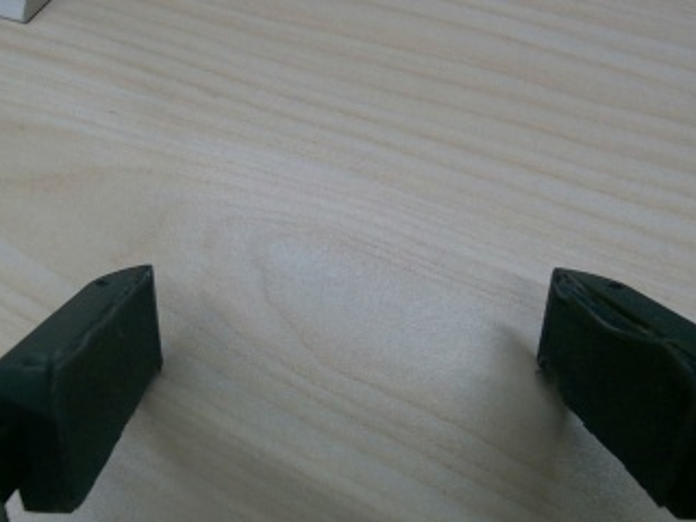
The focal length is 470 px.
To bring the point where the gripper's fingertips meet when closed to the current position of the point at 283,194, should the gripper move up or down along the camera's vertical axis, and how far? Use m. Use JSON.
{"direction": "up", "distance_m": 0.024}

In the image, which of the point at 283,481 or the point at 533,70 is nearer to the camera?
the point at 283,481

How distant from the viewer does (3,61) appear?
0.457 ft

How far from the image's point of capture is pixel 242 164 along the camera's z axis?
12.6cm

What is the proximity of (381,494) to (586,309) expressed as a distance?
0.050 metres

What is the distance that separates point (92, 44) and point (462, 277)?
0.135 m

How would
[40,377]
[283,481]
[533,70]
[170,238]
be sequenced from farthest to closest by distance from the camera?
[533,70], [170,238], [283,481], [40,377]

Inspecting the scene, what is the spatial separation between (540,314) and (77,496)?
3.83 inches

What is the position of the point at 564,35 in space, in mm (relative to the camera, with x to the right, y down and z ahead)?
(71, -74, 161)

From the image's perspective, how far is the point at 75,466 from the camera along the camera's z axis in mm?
59

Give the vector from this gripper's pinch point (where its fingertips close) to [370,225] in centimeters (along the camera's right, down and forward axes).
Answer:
(0.7, -1.5, 0.7)

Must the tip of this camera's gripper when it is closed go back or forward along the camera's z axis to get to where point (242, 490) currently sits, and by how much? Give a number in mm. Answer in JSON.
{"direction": "back", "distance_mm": 24}

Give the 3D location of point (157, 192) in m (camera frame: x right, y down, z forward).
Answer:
(-0.050, -0.018, 0.120)

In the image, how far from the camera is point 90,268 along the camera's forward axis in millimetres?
108

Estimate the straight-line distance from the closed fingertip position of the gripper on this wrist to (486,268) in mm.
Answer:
35

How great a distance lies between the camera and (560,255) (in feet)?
0.393

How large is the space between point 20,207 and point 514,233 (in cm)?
12.6

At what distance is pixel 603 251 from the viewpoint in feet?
0.398

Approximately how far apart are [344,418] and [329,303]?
26mm

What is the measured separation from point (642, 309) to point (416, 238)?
54mm

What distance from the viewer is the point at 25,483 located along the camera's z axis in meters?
0.058

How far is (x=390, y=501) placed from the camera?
90 mm

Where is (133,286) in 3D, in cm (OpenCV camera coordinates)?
(-3.5, 0.4, 7.5)

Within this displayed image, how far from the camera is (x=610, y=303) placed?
0.076 meters

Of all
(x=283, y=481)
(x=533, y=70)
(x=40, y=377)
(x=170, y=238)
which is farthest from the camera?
(x=533, y=70)

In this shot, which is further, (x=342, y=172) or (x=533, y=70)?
(x=533, y=70)

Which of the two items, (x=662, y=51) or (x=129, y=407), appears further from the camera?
(x=662, y=51)
